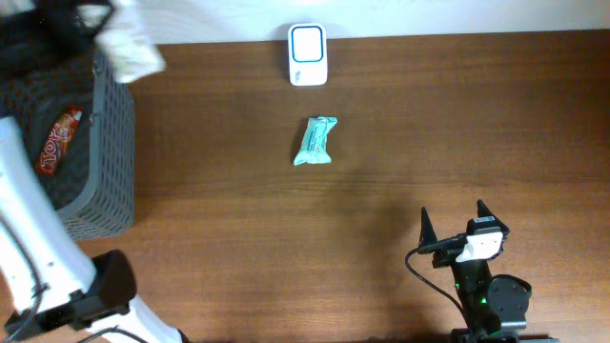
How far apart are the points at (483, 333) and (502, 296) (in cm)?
7.2
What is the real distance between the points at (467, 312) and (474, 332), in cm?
3.4
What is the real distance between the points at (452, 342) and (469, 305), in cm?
7.5
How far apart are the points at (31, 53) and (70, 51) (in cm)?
3.8
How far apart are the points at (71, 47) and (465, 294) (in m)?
0.635
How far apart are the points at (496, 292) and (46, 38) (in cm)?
63.6
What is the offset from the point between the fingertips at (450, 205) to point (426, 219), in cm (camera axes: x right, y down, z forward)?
-5.0, 2.2, -2.8
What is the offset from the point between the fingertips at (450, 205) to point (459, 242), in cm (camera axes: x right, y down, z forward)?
-0.7, 5.5, -6.7
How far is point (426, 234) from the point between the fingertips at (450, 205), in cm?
9.0
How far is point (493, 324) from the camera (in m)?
0.608
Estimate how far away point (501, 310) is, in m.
0.590
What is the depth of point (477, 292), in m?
0.643
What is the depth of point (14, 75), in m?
0.449
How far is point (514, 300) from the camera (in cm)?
59.6
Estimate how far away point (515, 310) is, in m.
0.590
